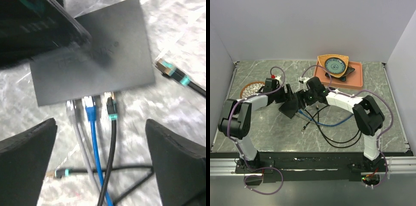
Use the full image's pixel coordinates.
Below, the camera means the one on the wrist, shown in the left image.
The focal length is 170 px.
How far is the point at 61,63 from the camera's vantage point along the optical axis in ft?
0.71

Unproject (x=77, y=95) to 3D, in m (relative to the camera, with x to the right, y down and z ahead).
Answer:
(-0.033, -0.010, 0.216)

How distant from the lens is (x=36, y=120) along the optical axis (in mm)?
267

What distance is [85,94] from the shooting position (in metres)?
0.21

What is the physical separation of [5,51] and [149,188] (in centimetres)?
22.6

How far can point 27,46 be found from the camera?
11.9 cm

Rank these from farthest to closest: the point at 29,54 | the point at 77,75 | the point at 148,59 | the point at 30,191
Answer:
the point at 77,75
the point at 148,59
the point at 29,54
the point at 30,191

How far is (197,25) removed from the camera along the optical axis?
192 mm

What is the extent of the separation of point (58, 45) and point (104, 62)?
0.08 m

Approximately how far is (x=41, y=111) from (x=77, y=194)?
0.451 ft

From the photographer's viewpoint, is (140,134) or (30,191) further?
(140,134)

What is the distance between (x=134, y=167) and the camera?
0.23 metres

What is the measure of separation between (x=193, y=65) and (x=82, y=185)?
225 mm

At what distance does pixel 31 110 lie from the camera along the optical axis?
268 millimetres

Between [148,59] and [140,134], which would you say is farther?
[140,134]

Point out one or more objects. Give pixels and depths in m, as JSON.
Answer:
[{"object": "black plug", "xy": [111, 109], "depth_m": 0.212}, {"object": "flat black switch box", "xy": [95, 56], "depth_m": 0.204}]

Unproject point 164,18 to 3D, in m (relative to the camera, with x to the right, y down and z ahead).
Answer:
(0.074, -0.103, 0.202)

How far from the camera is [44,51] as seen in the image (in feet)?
0.42
